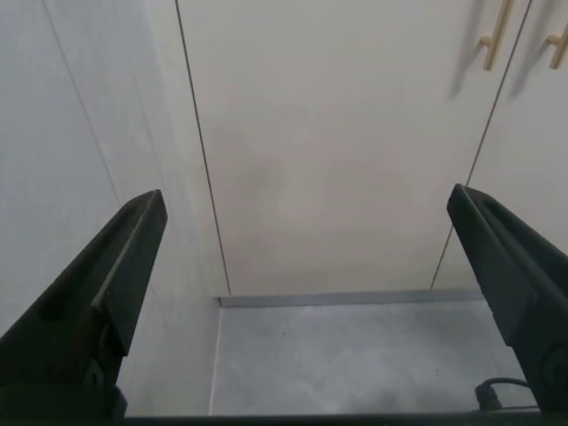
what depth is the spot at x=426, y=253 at About 71 cm.
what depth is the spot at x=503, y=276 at About 10 cm.
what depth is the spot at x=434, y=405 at About 71 cm.
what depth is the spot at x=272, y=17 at About 43 cm.
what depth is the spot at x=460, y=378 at About 74 cm.
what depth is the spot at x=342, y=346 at About 78 cm.
